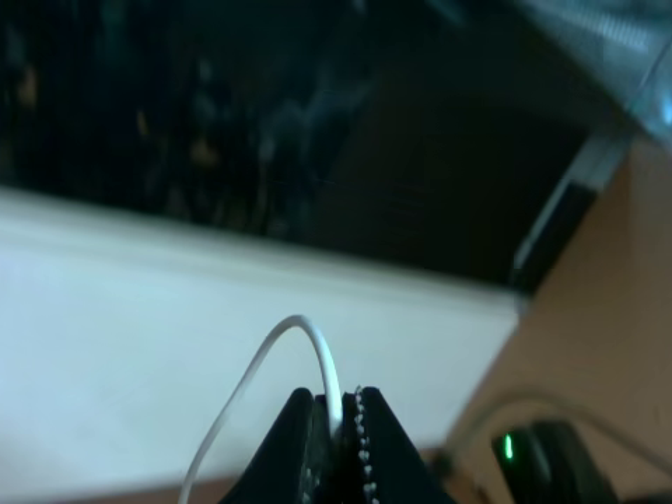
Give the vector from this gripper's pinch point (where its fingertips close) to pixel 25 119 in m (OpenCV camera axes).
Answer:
(-0.287, -0.156, 0.323)

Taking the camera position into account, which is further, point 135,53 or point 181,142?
point 181,142

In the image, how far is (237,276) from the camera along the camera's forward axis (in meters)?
0.56

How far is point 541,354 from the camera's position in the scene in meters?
0.92

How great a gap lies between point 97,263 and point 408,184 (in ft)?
1.45

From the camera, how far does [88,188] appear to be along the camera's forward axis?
0.47 metres

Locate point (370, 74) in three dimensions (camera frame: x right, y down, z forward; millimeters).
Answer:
(44, -225, 578)

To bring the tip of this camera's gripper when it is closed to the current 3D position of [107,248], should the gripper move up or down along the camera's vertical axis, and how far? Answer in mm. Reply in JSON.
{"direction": "up", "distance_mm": 37}

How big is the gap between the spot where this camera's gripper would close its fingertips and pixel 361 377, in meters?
0.71

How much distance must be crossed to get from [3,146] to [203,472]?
20.80 inches

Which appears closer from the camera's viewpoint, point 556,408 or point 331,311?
point 331,311

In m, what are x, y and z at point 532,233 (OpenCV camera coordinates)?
(0.404, -0.039, 0.931)

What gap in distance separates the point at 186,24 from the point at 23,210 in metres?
0.24

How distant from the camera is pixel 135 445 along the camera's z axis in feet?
1.98

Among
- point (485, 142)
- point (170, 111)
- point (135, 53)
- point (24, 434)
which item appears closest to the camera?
point (135, 53)

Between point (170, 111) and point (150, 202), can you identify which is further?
point (150, 202)

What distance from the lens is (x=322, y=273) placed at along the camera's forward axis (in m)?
0.64

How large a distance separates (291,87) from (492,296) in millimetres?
609

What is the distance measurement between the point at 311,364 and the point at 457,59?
493 mm

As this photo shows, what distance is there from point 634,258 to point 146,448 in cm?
86.1

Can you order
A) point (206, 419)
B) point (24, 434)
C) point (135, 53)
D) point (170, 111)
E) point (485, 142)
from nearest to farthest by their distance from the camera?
point (135, 53) → point (170, 111) → point (24, 434) → point (206, 419) → point (485, 142)

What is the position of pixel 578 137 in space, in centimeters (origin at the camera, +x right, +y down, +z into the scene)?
(46.4, -21.8, 86.2)

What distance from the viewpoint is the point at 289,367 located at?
67.5cm

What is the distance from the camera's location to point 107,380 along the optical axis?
531 mm

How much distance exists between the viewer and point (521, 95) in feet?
2.40

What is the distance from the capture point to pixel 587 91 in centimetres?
80.9

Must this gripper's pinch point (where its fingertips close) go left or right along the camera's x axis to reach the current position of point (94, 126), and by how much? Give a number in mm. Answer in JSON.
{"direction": "left", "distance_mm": 239}
